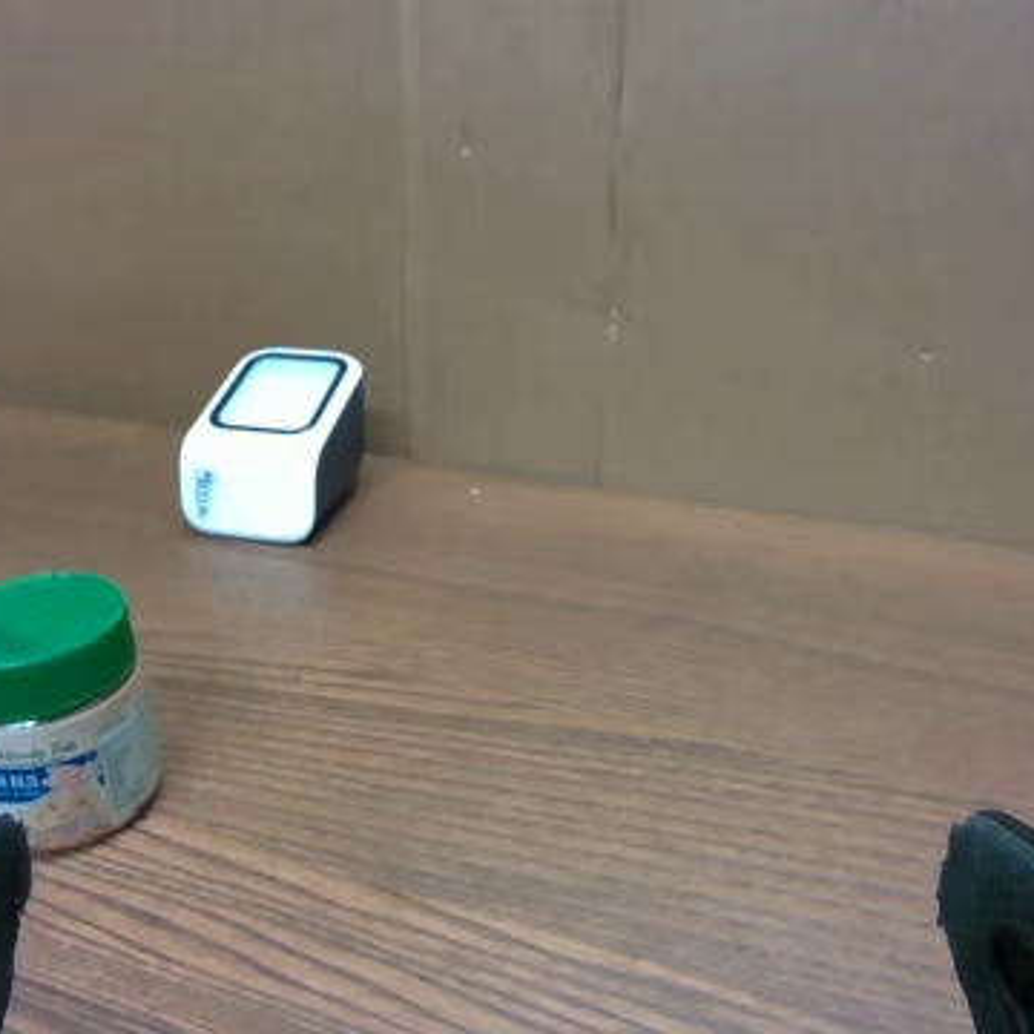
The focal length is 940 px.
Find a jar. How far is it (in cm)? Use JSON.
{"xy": [41, 685], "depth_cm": 30.9}
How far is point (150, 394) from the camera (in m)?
0.788
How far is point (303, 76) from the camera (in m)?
0.622
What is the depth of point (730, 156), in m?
0.547
